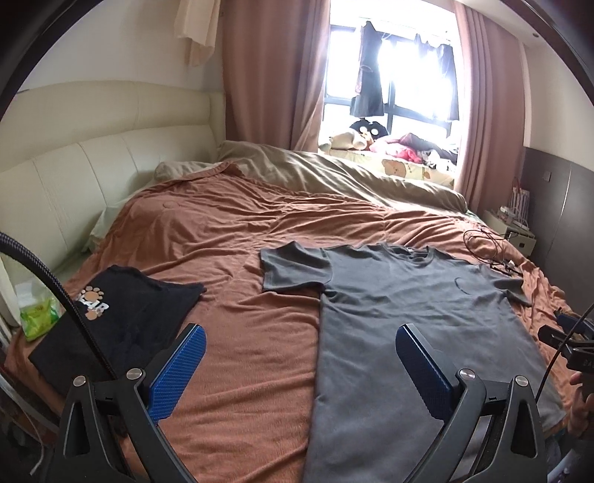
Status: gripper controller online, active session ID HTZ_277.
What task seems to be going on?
folding clothes on a bed
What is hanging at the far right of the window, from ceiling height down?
It is a pinkish-brown curtain.
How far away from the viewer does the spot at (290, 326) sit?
394 mm or so.
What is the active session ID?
The active session ID is HTZ_277.
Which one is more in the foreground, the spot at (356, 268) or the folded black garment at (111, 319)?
The folded black garment at (111, 319), it seems.
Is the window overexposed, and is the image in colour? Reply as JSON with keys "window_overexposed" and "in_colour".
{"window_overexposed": true, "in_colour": true}
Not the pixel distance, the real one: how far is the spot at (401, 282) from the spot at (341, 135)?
It's about 1361 mm.
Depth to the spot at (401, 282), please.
526 mm or so.
